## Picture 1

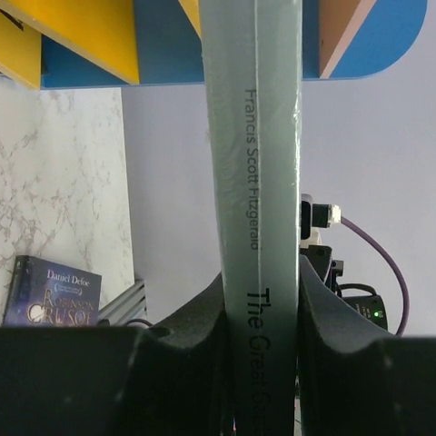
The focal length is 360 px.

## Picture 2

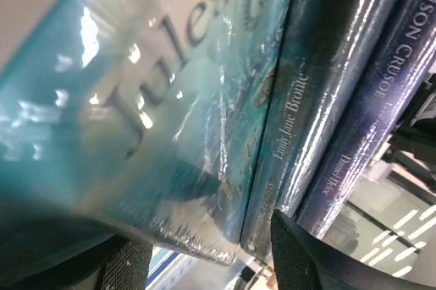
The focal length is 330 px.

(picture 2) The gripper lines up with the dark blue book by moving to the right.
